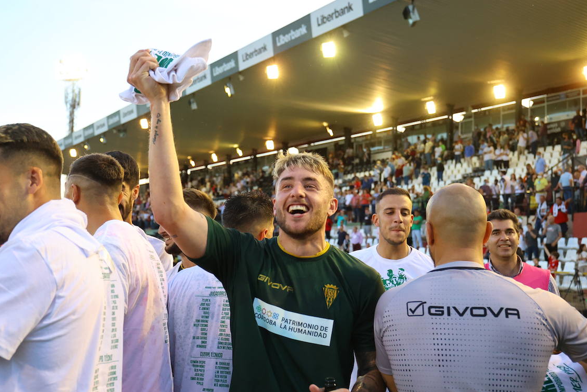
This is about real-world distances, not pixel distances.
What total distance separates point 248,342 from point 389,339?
0.57 metres

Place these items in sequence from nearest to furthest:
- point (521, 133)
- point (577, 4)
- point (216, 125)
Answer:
point (577, 4) → point (521, 133) → point (216, 125)

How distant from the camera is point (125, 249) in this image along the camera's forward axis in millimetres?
2425

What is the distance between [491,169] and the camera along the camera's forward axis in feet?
62.9

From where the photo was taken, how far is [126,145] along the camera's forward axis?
3124 cm

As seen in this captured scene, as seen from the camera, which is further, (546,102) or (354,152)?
(354,152)

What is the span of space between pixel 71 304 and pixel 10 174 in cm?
53

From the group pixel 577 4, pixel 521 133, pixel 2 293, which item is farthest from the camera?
pixel 521 133

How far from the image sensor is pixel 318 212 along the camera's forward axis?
257 cm

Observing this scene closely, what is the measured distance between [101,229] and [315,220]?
100 centimetres

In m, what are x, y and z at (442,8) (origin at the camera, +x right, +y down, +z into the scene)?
(3.63, -4.56, 13.65)

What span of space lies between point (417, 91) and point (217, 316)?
19.9m

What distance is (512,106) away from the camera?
948 inches

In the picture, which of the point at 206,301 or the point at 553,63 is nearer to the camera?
the point at 206,301

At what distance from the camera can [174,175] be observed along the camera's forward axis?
2213 mm

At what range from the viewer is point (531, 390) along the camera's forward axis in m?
2.05

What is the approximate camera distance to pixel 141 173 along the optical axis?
41.7 m

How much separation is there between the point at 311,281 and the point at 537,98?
2278 cm

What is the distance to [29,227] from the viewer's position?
1766 mm

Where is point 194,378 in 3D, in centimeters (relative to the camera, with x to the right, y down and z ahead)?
(-49, 89, 270)

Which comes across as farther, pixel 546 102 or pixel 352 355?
pixel 546 102

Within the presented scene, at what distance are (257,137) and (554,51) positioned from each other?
1643cm

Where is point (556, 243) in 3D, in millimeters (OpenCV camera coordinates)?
(6724, 1219, 14432)
